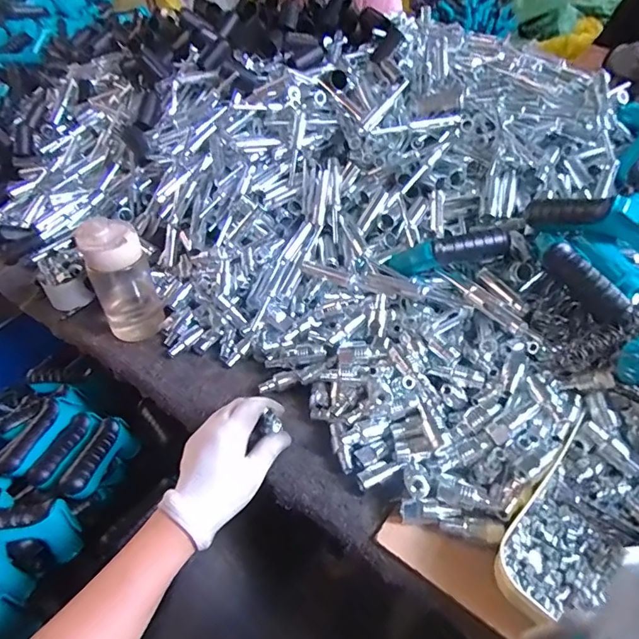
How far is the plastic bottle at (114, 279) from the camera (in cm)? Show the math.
Opposite edges: (98, 217), (146, 339)
Actual size: about 17.2 cm
Size in the image = sqrt((146 - 98)^2 + (339 - 217)^2) = 131 px
Focal length: about 460 px
Depth = focal length * actual size / size in the image = 460 * 17.2 / 131 = 60.4 cm
